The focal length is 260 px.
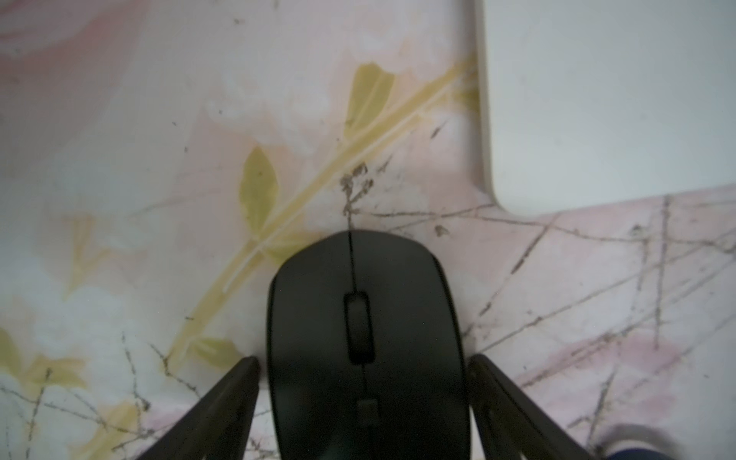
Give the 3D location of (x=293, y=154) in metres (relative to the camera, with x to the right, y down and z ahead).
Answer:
(-0.023, -0.021, 0.084)

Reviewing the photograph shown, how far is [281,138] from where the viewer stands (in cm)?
8.3

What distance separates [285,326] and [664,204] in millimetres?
132

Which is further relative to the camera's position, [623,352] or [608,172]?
[623,352]

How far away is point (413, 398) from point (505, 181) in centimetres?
6.8

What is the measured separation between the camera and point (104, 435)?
0.105m

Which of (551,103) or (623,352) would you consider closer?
(551,103)

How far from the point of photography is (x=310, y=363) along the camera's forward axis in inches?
3.20

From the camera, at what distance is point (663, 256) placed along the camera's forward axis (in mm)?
90

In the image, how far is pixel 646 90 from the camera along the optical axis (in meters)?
0.072

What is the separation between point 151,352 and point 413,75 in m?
0.132

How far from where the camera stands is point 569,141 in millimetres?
75

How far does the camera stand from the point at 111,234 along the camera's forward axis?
89mm

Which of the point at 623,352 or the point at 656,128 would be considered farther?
the point at 623,352

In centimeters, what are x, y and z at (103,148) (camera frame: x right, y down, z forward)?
(-8.5, -2.3, 8.4)

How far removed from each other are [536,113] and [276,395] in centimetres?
11.2

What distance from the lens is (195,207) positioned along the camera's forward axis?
0.088 metres
